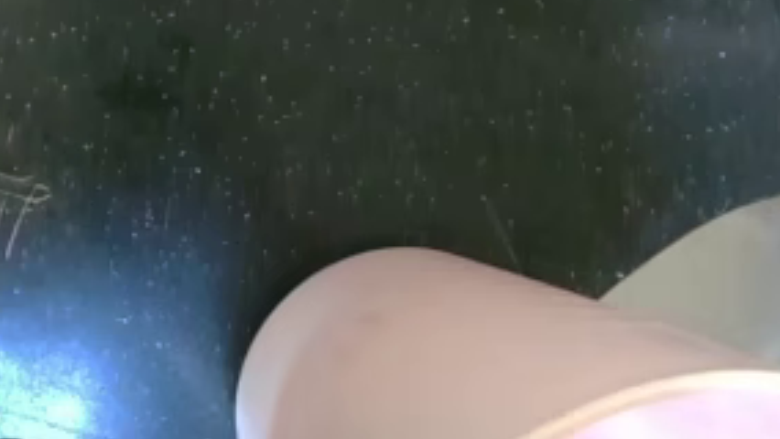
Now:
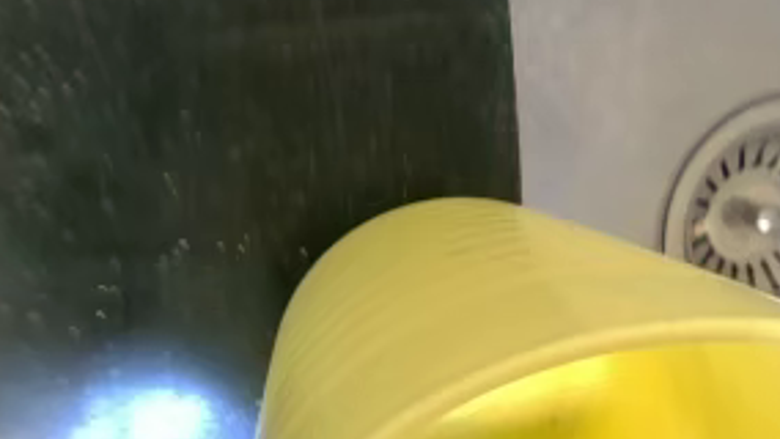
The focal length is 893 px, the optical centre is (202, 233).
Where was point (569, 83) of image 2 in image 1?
out of view
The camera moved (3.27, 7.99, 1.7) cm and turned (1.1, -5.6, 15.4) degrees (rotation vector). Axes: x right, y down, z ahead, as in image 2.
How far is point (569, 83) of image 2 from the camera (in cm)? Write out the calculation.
Match in image 1: out of view, so can't triangulate
Estimated depth ≈ 16.1 cm
